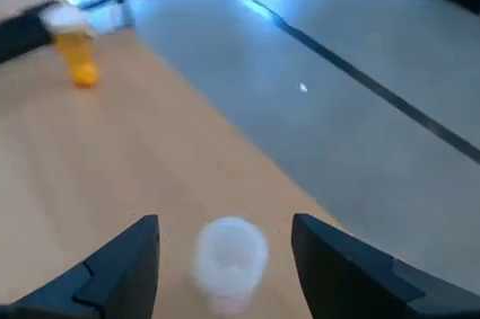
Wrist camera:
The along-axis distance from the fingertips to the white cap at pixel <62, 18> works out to 17.7 cm.
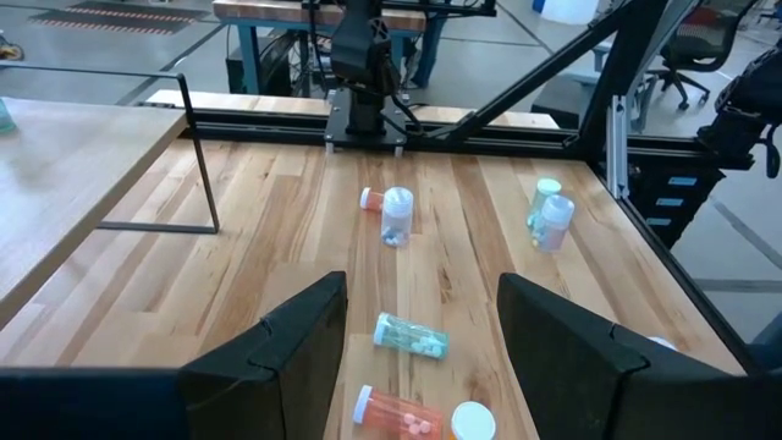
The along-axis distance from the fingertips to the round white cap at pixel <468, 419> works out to 13.6 cm.
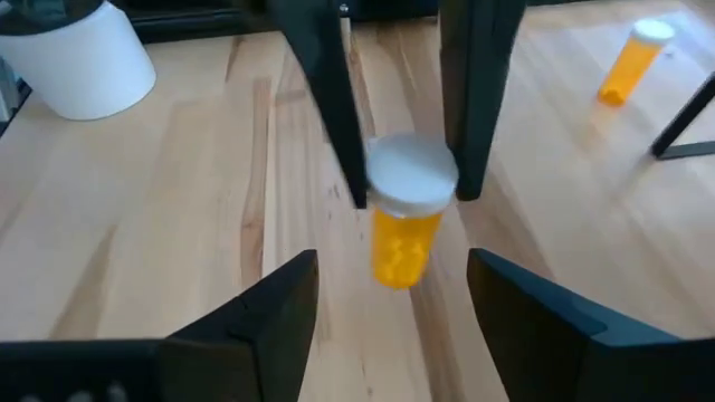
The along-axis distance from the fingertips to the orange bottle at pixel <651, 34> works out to 19.0 cm.
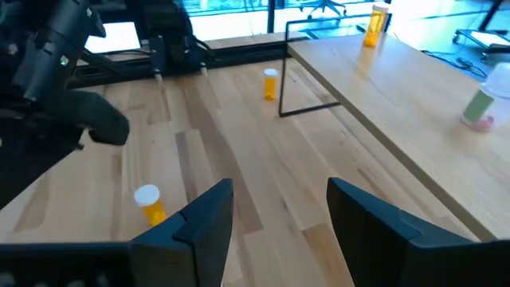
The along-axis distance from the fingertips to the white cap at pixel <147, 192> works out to 16.3 cm.
